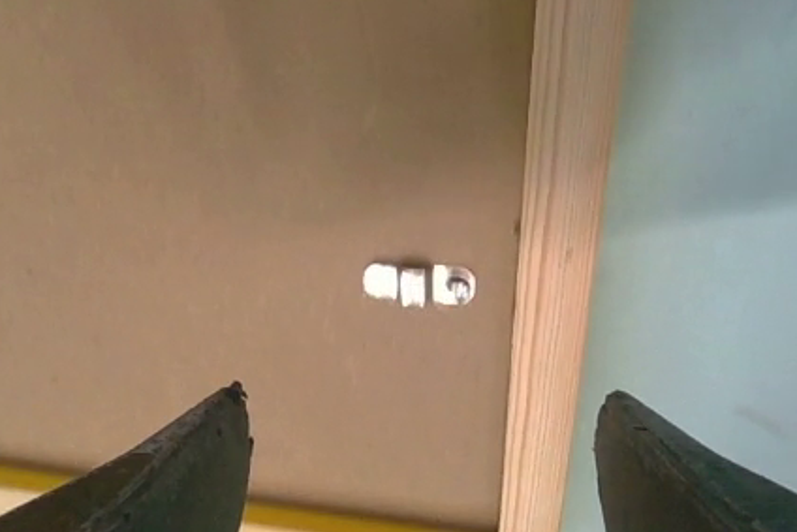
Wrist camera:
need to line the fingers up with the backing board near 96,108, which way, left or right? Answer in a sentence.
To bring the tool in line with the backing board near 96,108, nudge it left.
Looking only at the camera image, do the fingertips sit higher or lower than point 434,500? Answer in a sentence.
The fingertips are higher in the camera image.
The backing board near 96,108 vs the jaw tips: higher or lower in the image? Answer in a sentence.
In the image, the backing board near 96,108 appears higher than the jaw tips.
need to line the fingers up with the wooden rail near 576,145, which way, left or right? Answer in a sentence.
To bring the tool in line with the wooden rail near 576,145, nudge it right.
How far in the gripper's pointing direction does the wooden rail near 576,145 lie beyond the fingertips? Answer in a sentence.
Moving straight along its axis, the tool tip reaches the level of the wooden rail near 576,145 after 4.9 centimetres.
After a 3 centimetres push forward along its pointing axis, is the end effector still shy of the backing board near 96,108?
Yes
